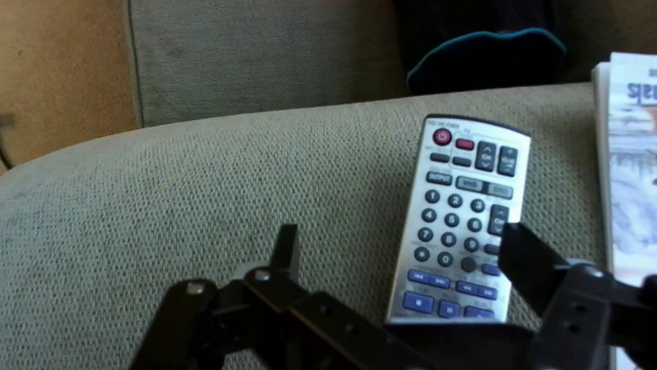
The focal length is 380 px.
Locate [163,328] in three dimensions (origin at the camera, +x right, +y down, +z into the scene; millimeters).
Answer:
(-40, 34, 91)

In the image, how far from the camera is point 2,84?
900mm

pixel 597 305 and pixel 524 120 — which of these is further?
pixel 524 120

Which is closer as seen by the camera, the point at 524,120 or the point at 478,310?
the point at 478,310

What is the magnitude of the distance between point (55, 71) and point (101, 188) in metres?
0.901

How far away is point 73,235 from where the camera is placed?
8.21 inches

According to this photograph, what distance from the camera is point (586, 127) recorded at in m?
0.209

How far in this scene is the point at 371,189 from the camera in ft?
0.661

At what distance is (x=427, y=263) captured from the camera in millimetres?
162

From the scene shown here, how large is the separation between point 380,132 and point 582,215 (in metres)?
0.113

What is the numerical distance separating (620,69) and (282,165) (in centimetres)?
18.2

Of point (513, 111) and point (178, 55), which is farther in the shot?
point (178, 55)

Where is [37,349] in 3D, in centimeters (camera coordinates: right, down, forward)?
(-14.7, 8.2, 19.0)

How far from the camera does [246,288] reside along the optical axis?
110 mm

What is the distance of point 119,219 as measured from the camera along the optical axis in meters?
0.209

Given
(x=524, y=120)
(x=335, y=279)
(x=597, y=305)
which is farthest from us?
(x=524, y=120)

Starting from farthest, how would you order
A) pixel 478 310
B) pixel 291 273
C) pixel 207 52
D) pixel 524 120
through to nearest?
pixel 207 52, pixel 524 120, pixel 478 310, pixel 291 273

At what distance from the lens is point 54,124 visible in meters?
0.884

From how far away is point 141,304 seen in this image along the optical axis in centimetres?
18.9

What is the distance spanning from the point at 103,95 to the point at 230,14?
0.577 metres

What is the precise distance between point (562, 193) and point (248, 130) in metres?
0.183

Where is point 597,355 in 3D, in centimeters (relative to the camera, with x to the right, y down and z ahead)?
(5.3, 3.3, 7.4)

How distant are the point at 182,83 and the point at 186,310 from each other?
0.443 meters
